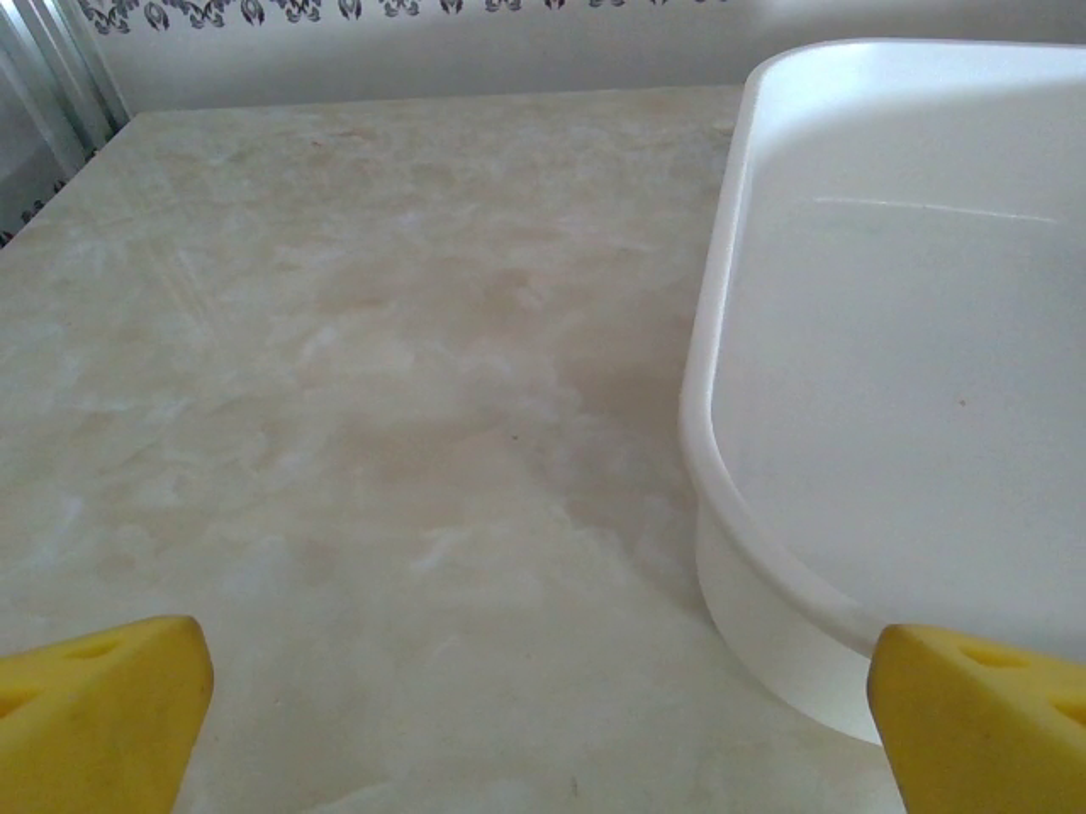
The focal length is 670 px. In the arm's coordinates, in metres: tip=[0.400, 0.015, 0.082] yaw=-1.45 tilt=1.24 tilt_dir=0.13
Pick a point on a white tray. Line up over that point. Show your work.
White tray: pixel (884, 389)
Where the gripper would land: (545, 796)
Offset right in the picture ≈ 0.108 m
Offset up in the picture ≈ 0.113 m
Picture right, in the arm's axes = (cos(yaw), sin(yaw)) = (cos(-1.45), sin(-1.45)) = (0.121, -0.993)
Picture up, in the arm's axes = (-sin(yaw), cos(yaw)) = (0.993, 0.121)
Move = offset right * picture right + offset up * picture up = 0.108 * (0.121, -0.993) + 0.113 * (0.993, 0.121) = (0.125, -0.094) m
Target = tip + move = (0.400, 0.015) + (0.125, -0.094) = (0.525, -0.079) m
Length of the move = sqrt(0.125^2 + (-0.094)^2) = 0.156 m
Already lined up (within 0.02 m)? 0.156 >= 0.02, so no
